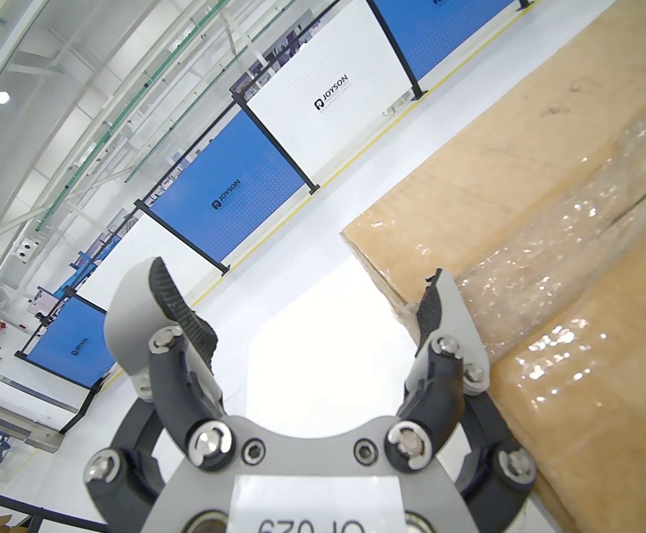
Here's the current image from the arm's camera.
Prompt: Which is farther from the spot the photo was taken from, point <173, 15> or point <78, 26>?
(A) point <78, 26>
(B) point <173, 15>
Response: B

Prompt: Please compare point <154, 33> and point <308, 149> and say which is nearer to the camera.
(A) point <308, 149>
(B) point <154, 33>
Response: A

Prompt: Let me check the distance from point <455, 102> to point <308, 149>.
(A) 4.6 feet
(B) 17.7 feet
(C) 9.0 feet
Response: A

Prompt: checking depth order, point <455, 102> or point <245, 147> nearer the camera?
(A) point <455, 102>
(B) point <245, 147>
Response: A

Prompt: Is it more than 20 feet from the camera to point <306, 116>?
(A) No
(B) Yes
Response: A

